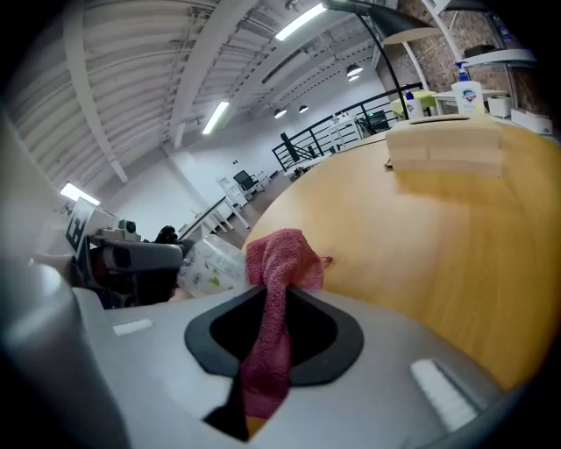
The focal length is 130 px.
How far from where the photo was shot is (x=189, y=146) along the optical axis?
10.590 feet

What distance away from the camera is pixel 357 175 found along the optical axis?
0.31m

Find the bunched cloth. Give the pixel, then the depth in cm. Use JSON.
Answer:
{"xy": [276, 264], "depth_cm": 10.5}

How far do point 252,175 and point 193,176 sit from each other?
186.7 cm

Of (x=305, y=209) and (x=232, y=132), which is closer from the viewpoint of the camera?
(x=305, y=209)

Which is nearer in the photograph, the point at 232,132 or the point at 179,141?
the point at 179,141

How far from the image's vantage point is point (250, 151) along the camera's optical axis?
4517 mm

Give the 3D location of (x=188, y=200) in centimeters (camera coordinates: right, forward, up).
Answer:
(-244.1, 320.5, 55.4)

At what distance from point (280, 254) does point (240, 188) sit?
4335 mm

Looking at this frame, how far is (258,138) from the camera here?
4707 mm

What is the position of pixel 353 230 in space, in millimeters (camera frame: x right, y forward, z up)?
(121, 194, -15)

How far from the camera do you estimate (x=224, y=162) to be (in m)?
3.94

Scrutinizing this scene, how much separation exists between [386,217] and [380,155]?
273 millimetres

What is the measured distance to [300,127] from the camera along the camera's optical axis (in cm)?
472.0

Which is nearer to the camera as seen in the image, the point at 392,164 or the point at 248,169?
the point at 392,164

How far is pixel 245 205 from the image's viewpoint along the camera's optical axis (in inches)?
161.32

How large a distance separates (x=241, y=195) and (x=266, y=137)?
9.657ft

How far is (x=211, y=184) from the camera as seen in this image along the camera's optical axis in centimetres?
362.7
